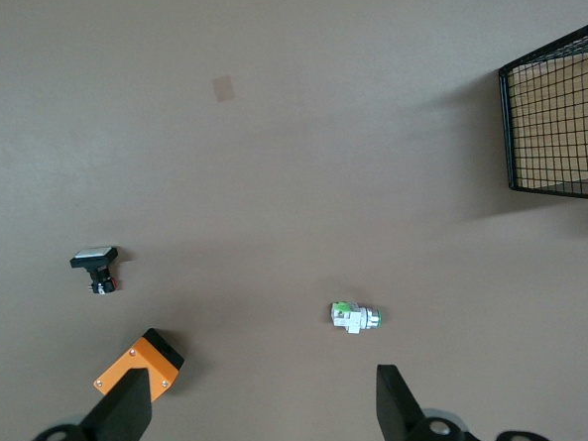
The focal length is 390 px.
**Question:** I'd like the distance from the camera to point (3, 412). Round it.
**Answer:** 0.57 m.

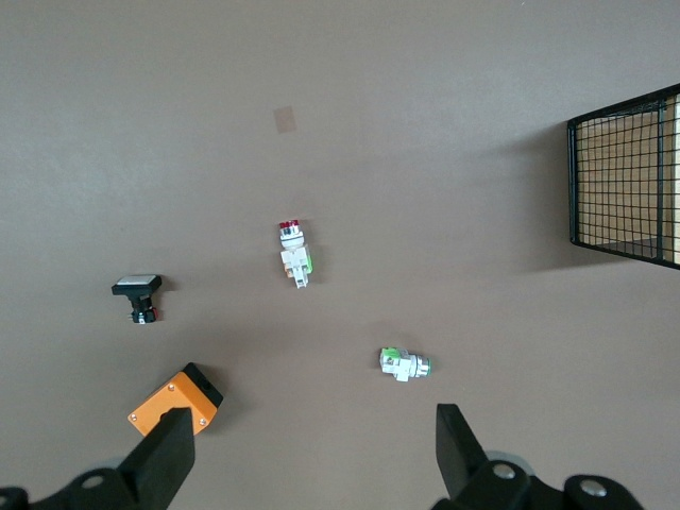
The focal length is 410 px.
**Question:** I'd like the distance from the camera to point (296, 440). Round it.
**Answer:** 0.58 m.

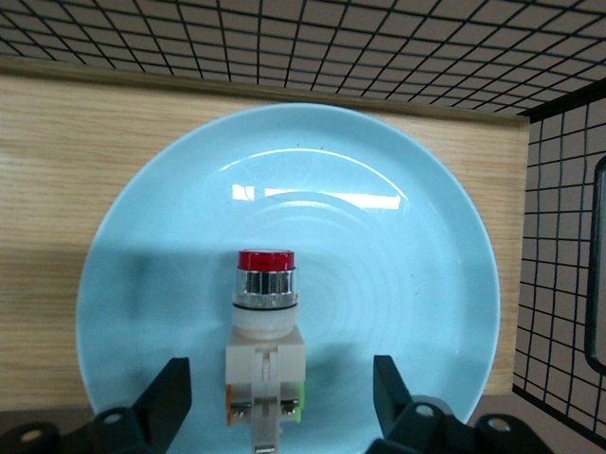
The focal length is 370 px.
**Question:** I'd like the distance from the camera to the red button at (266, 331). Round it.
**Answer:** 0.15 m.

